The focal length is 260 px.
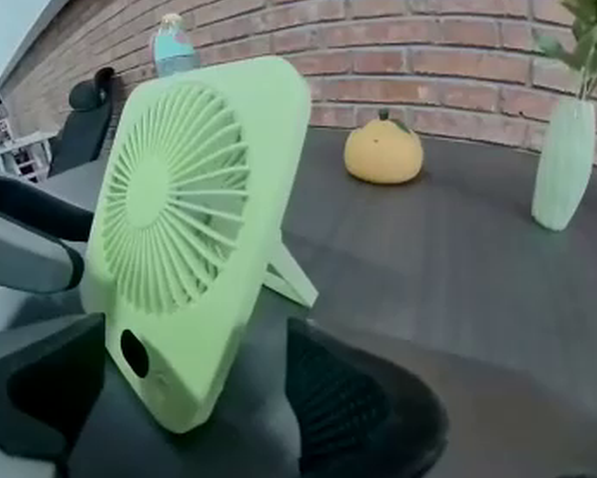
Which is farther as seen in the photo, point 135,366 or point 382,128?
point 382,128

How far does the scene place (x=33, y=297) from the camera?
0.471 ft

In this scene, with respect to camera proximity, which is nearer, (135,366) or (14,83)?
(135,366)

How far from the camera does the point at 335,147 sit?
0.48 meters

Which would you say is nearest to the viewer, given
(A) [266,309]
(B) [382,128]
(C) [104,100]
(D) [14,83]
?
(A) [266,309]

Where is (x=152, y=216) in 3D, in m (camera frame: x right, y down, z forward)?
(-0.067, -0.009, 0.109)

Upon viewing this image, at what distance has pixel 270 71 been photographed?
0.274 ft

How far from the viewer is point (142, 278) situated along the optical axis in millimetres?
111

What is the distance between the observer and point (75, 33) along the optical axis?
2.270 ft

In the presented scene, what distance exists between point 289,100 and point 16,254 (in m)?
0.14

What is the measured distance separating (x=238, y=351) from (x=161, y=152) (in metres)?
0.12

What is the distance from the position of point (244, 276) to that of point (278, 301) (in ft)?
0.33

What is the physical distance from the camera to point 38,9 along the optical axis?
1.736 ft

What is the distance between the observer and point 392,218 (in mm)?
277

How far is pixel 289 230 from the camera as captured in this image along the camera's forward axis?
25.7 centimetres

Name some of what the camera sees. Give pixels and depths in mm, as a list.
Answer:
- fan (183, 235): 100 mm

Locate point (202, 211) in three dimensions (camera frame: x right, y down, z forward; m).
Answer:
(-0.036, -0.010, 0.096)

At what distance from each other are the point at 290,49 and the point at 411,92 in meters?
0.28
